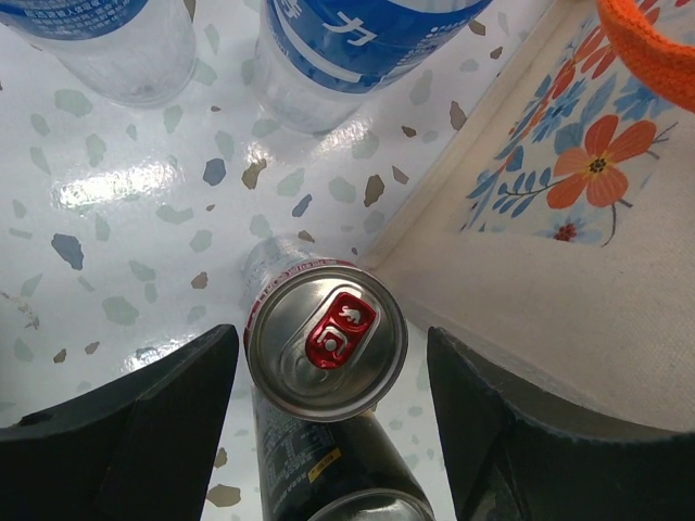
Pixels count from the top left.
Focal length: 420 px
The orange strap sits 124 millimeters from the gripper's fingertips.
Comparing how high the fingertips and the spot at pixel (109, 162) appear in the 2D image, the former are lower.
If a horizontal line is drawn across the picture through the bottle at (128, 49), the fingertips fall below it.
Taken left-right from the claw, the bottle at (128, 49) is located 76 millimeters left.
